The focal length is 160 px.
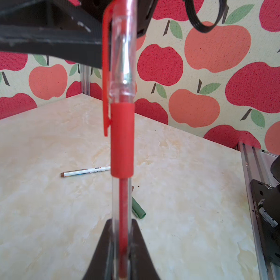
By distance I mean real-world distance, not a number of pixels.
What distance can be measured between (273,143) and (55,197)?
2.265ft

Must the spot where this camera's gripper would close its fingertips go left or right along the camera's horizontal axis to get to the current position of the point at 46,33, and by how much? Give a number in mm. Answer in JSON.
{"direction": "left", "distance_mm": 32}

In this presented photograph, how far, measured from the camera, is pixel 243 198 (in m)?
0.40

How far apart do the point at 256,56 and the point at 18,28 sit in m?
0.63

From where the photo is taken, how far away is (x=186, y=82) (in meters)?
0.62

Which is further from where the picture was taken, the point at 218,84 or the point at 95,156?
the point at 218,84

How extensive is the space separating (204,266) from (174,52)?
58.8cm

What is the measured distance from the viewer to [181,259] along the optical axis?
259mm

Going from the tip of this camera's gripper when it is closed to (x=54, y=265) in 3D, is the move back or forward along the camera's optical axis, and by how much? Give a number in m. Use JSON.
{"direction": "forward", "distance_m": 0.116}

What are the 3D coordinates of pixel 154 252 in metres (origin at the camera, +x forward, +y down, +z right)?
(0.258, 0.167, 0.021)

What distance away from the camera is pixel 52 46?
71 millimetres

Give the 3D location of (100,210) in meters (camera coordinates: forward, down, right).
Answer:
(0.292, 0.124, -0.076)

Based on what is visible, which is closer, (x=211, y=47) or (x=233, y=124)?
(x=211, y=47)

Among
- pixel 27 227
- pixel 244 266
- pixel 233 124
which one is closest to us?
pixel 27 227

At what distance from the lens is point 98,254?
0.217 ft

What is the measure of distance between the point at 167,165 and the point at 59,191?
0.27 m

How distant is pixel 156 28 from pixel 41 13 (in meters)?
0.60

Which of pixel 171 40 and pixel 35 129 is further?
pixel 171 40

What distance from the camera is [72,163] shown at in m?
0.37

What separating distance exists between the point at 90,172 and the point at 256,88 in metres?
0.57

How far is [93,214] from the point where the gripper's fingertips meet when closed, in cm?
21.6

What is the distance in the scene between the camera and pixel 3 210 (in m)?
0.25

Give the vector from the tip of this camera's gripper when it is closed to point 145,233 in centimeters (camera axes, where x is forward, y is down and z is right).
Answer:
(18.3, 10.3, 2.1)

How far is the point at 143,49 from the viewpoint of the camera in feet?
2.07

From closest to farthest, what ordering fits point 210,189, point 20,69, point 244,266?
point 244,266 → point 210,189 → point 20,69

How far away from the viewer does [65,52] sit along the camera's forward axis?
3.04 inches

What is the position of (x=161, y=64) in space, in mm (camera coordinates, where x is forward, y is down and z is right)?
(626, -279, 80)
